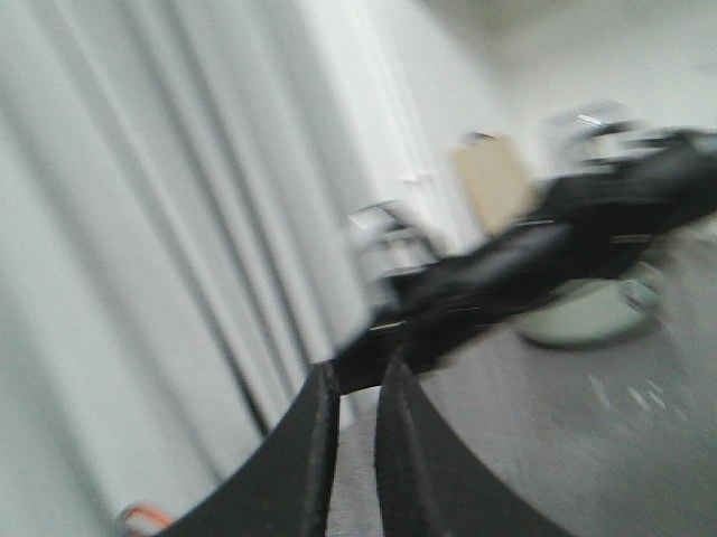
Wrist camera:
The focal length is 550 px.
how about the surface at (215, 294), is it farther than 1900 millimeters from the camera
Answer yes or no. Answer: no
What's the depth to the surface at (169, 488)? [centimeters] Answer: 67 centimeters
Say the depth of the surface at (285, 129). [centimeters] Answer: 90 centimeters
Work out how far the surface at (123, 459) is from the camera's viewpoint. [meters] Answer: 0.66 meters
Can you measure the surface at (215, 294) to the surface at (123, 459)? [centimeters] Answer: 23 centimeters
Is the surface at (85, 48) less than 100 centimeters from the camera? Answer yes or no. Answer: yes
